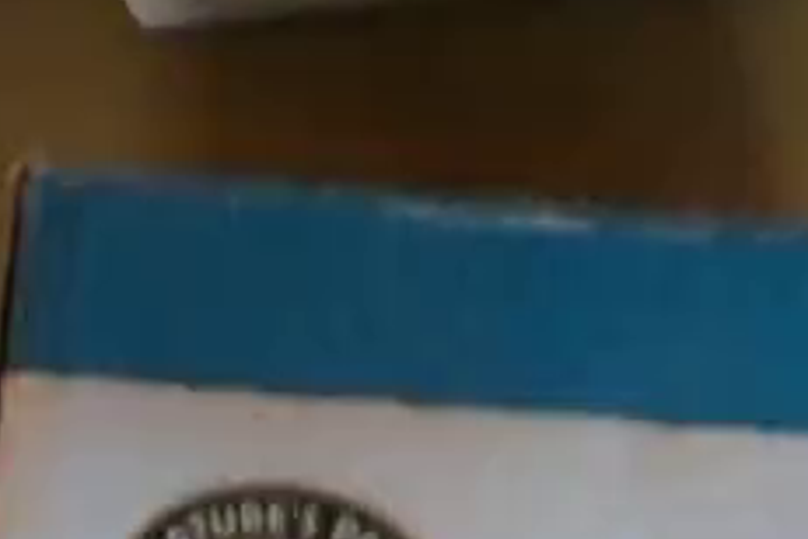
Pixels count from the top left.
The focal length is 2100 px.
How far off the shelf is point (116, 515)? Roughly 19.8 centimetres
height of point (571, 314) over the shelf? Roughly 19.7 centimetres
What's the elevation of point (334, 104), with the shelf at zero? Roughly 0.0 centimetres
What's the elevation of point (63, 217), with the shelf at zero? Roughly 19.9 centimetres
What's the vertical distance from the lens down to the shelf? Roughly 39.1 centimetres
